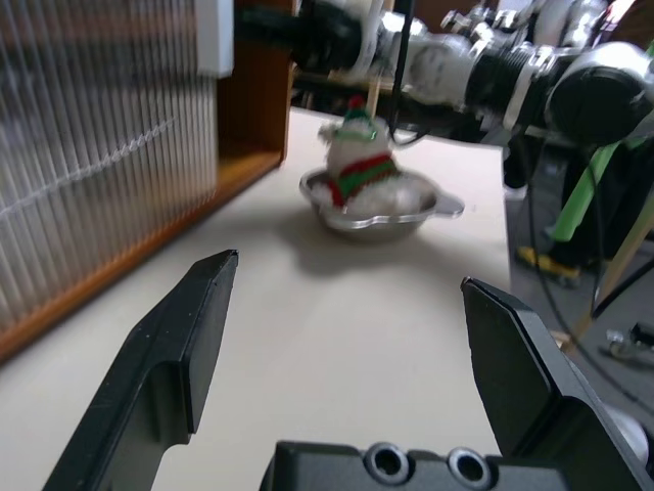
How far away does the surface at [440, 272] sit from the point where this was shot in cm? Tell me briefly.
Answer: Looks like 33.6 cm.
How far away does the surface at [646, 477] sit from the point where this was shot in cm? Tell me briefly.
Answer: Looks like 6.0 cm.
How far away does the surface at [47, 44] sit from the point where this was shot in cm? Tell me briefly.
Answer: Looks like 18.3 cm.
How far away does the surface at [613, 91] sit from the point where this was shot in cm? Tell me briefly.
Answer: Looks like 27.2 cm.
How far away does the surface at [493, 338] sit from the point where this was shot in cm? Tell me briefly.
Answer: Looks like 9.1 cm.
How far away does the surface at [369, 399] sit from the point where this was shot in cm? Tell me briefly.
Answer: Looks like 22.2 cm.
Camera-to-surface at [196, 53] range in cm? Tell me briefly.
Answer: About 27.9 cm from the camera.
